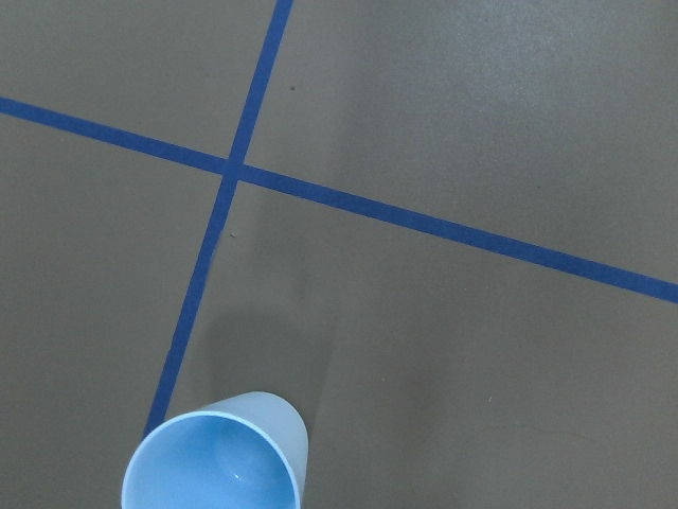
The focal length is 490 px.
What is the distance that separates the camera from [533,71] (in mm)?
277

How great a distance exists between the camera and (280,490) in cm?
26.9

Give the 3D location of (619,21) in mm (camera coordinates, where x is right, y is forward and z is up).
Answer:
(157, 273, 130)

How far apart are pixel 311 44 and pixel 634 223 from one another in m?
0.210

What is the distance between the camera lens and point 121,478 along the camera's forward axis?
0.293 meters

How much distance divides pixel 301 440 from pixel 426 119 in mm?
189

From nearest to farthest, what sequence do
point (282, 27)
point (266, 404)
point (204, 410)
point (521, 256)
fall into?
point (204, 410) → point (266, 404) → point (521, 256) → point (282, 27)

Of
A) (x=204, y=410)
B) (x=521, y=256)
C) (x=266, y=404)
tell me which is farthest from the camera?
(x=521, y=256)

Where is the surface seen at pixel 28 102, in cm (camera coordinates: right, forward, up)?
(-19.8, 30.9, 9.6)

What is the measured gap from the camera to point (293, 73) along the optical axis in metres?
0.292

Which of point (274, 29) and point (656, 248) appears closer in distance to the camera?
point (656, 248)

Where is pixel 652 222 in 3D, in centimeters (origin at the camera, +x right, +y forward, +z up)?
(17.2, 26.7, 1.7)

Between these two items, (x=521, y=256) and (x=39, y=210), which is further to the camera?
(x=39, y=210)

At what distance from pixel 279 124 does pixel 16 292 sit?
19.5 cm

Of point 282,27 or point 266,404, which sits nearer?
point 266,404

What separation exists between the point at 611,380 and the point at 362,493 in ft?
0.498

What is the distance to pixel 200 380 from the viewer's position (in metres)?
0.290

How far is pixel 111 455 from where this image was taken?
294 mm

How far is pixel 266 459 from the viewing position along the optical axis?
278 mm

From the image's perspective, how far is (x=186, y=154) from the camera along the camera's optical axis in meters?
0.297

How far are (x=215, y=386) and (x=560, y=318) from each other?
201 mm

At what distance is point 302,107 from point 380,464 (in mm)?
212

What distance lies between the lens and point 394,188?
11.14 inches
